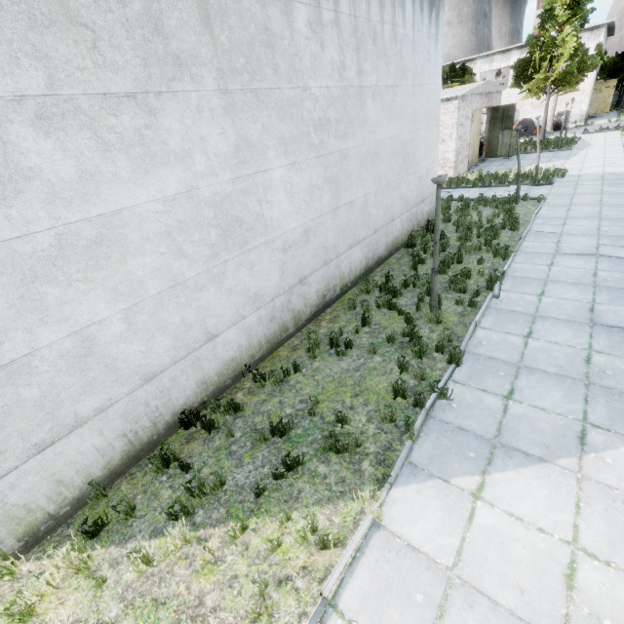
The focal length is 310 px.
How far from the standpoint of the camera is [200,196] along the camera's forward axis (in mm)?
5348

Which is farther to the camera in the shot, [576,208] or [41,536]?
[576,208]

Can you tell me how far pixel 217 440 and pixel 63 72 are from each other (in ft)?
18.4

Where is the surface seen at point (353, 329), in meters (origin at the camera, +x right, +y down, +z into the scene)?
(1.02, 0.42, 7.67)

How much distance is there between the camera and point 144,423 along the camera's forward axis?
538 cm

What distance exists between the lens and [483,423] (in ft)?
16.5

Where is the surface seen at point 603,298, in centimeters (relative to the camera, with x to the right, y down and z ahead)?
(691, -31, 741)

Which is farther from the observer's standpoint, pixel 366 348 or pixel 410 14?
pixel 410 14

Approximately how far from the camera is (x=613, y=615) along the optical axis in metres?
3.02

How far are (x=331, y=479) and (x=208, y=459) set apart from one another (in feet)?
7.05

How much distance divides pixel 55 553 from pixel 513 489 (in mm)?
6325

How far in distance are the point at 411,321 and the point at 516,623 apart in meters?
5.39

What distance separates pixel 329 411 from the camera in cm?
575

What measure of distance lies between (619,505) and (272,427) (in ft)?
15.6

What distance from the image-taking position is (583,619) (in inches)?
119

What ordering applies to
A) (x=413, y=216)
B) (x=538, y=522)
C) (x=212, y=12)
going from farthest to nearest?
(x=413, y=216), (x=212, y=12), (x=538, y=522)

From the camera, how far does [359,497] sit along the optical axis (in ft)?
13.7

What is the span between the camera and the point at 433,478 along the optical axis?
172 inches

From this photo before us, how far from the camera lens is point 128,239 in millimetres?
4605

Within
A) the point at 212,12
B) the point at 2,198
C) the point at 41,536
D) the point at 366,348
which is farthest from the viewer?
the point at 366,348

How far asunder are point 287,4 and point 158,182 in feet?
14.6

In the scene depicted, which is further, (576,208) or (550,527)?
(576,208)

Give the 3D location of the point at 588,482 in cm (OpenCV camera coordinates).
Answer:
(360, 222, 406)
